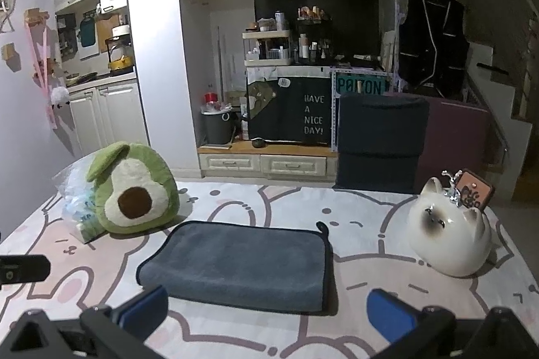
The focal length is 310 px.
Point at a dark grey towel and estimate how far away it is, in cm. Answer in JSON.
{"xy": [272, 269], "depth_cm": 48.6}
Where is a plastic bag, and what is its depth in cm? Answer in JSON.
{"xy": [78, 194], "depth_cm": 56.8}
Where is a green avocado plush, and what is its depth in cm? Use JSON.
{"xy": [133, 181], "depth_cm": 56.7}
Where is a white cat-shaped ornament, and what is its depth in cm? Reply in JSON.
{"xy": [452, 237], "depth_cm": 42.7}
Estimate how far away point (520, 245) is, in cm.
155.9
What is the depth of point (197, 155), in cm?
238.7
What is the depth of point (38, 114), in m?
0.930
